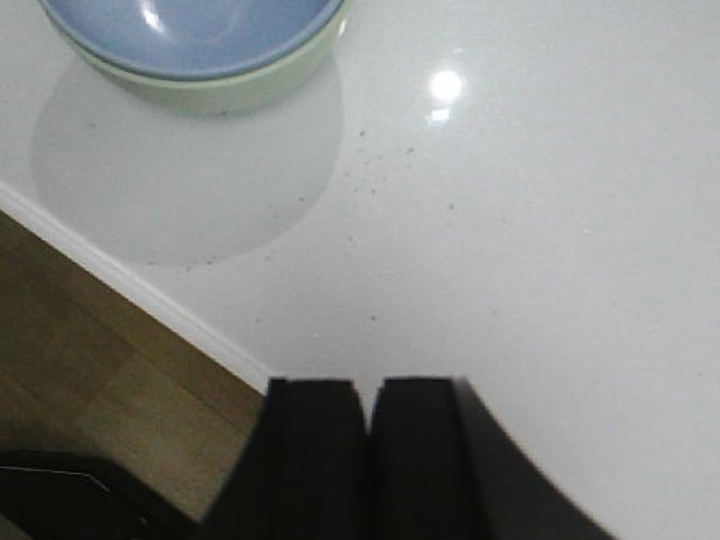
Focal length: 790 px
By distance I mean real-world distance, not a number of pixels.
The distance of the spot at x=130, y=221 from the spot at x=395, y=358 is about 12.9cm.
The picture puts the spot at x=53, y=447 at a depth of 113.5cm.
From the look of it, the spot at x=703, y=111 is 36.2cm from the camera.
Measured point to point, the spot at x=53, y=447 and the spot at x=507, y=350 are 97.2cm apart.
